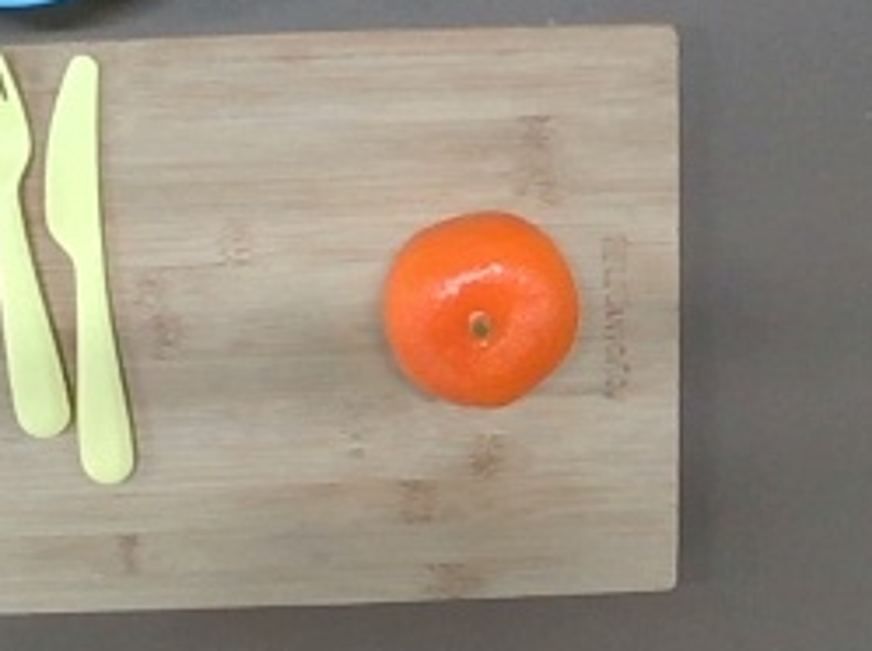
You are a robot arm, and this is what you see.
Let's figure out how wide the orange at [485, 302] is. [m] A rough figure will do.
~0.07 metres
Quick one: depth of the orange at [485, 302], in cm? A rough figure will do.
~50 centimetres
